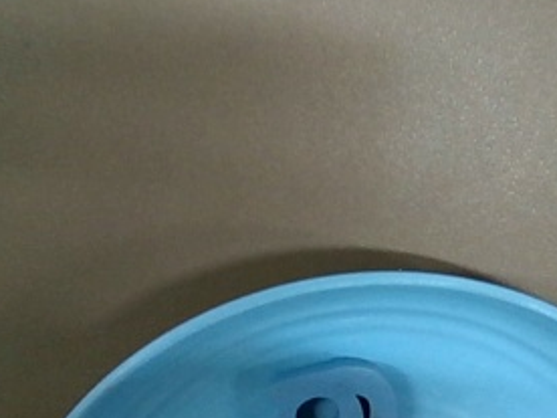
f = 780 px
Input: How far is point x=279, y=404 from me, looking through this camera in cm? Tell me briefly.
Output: Depth: 19.9cm.
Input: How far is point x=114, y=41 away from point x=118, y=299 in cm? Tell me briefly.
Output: 6.4cm
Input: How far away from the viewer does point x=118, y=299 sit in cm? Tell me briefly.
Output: 20.7cm.
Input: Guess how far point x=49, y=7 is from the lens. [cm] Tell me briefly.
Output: Roughly 19.8cm from the viewpoint.
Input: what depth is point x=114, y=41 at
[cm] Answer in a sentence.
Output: That's 19.9cm.
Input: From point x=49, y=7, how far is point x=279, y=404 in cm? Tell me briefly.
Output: Just about 11.1cm.
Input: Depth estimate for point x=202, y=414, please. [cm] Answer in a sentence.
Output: I'd estimate 20.3cm.
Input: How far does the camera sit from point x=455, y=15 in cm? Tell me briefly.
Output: Somewhere near 19.7cm.
